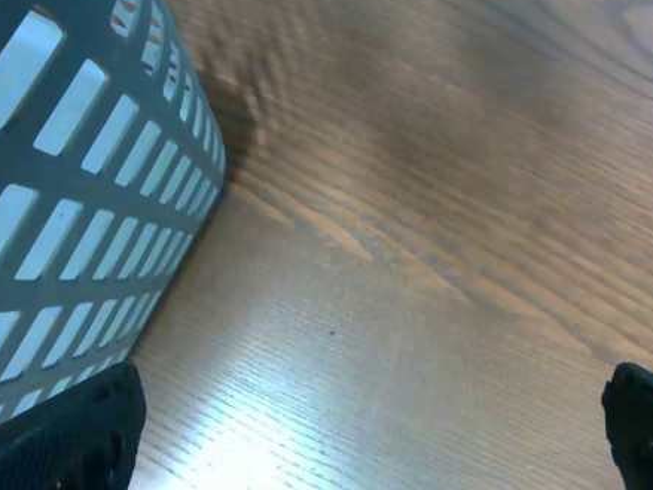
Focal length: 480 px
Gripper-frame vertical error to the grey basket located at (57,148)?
3.5 centimetres up
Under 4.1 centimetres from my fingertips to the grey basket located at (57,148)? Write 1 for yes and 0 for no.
0
